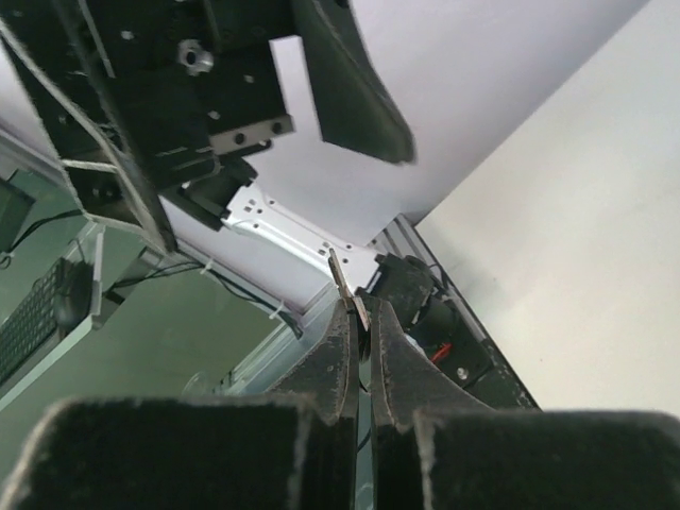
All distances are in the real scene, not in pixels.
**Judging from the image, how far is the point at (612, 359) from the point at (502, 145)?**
18 in.

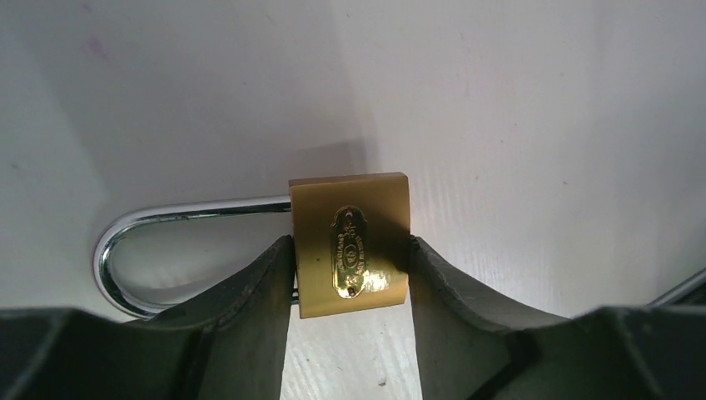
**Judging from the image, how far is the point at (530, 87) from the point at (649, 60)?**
4 in.

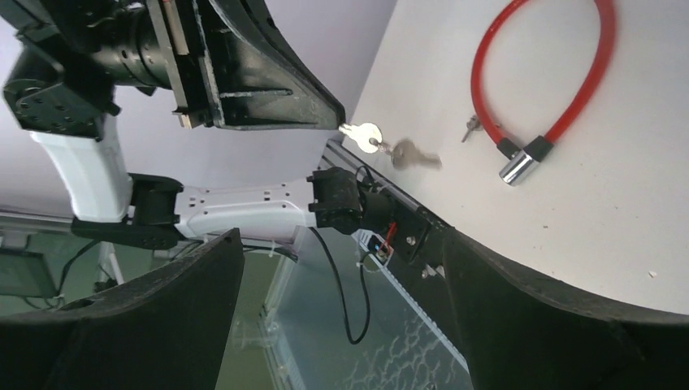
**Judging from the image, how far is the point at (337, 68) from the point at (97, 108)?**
23 in.

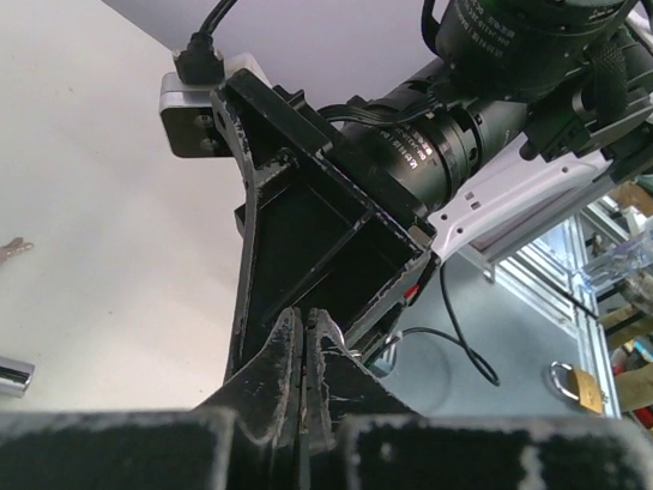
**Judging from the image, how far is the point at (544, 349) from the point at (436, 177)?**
27 in.

